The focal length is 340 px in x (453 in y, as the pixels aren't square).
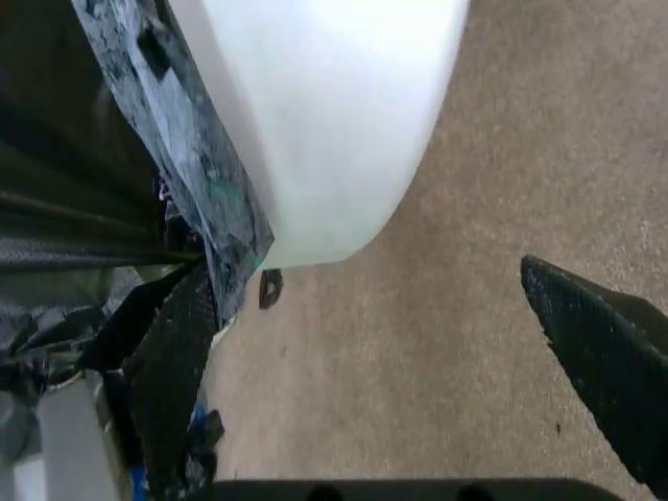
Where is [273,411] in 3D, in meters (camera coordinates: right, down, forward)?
(-0.090, 0.195, 0.550)

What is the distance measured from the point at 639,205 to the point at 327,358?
373 mm

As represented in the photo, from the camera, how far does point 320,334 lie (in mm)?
512

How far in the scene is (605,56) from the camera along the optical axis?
1.070 ft

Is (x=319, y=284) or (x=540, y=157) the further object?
(x=319, y=284)

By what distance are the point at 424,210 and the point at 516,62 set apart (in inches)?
6.38

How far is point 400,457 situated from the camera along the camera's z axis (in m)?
0.40

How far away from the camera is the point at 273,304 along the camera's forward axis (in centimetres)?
59.6

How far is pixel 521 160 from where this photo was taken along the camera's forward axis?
364 mm

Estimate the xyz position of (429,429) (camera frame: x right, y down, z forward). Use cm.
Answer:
(11.3, 15.0, 37.8)

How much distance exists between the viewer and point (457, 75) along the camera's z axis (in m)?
0.43

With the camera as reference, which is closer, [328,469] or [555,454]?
[555,454]

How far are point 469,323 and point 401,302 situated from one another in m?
0.09

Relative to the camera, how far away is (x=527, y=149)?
0.36m

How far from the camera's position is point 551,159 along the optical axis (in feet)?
1.13

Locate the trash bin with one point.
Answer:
(324, 115)

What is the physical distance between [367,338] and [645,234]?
295mm

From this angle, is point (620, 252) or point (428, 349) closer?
point (620, 252)
